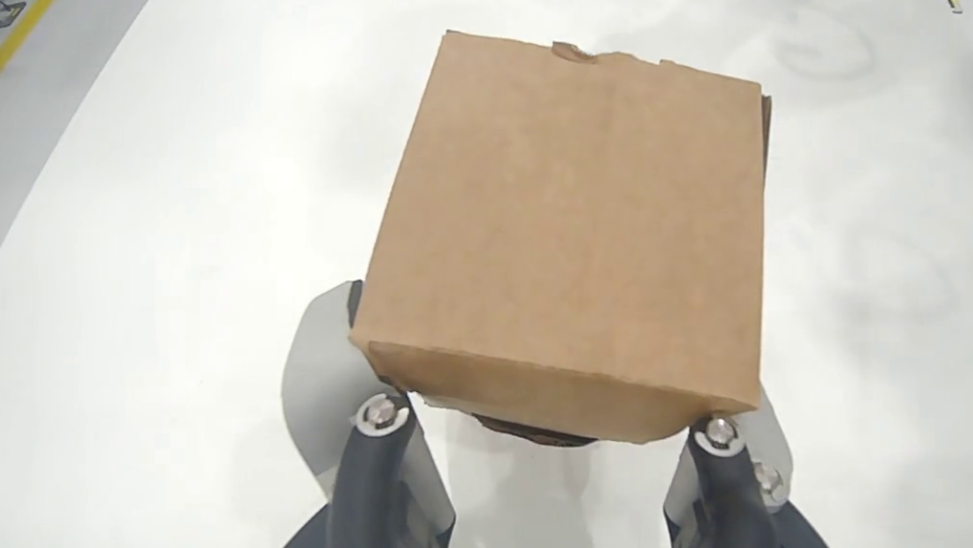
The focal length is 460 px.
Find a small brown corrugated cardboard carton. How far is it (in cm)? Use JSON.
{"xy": [564, 270], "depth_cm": 9.3}
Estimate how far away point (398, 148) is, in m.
0.25
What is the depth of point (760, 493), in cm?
8.1
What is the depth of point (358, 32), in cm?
29.2
